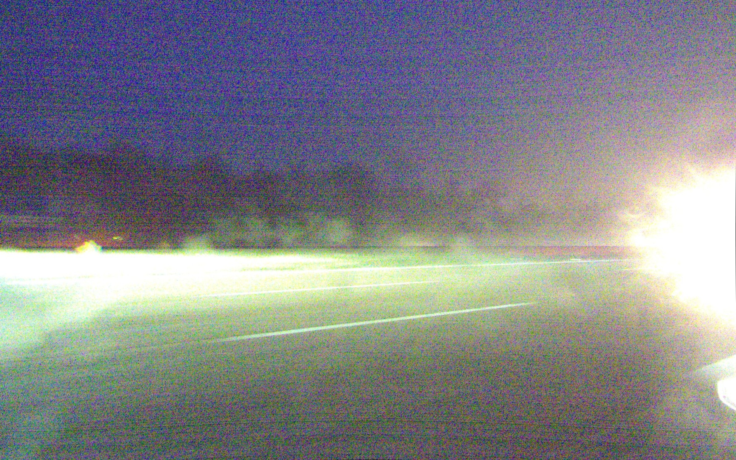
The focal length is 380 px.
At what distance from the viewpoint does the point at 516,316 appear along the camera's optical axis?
6841mm

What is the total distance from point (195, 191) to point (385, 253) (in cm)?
2841

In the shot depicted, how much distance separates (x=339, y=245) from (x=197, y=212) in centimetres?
2739

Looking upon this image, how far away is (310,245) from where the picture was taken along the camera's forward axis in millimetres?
18083

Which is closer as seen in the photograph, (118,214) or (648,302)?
(648,302)

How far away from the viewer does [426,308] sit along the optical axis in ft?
23.9

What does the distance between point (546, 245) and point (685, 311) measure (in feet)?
52.3

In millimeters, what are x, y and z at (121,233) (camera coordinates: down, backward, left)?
(48, -22056, 14550)

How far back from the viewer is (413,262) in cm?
1730

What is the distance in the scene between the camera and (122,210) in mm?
22171

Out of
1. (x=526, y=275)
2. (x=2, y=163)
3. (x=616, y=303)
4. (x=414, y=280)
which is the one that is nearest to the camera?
(x=616, y=303)

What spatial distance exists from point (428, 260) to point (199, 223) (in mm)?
28124

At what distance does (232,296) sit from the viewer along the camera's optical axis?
8131 millimetres

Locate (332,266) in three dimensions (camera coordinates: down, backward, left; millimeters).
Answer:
(1253, -14790, 1515)

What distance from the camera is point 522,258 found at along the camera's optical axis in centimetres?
2113

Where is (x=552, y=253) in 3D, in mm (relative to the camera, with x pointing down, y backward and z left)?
(1205, -22808, -10956)

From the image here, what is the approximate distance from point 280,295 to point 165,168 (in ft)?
112

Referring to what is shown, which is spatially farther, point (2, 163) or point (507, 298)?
point (2, 163)

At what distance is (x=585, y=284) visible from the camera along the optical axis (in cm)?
1109

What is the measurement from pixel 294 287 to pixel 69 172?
19.0 meters

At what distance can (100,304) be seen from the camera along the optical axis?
7201 millimetres

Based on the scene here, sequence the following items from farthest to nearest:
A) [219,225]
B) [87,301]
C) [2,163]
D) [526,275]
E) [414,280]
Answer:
[219,225] → [2,163] → [526,275] → [414,280] → [87,301]
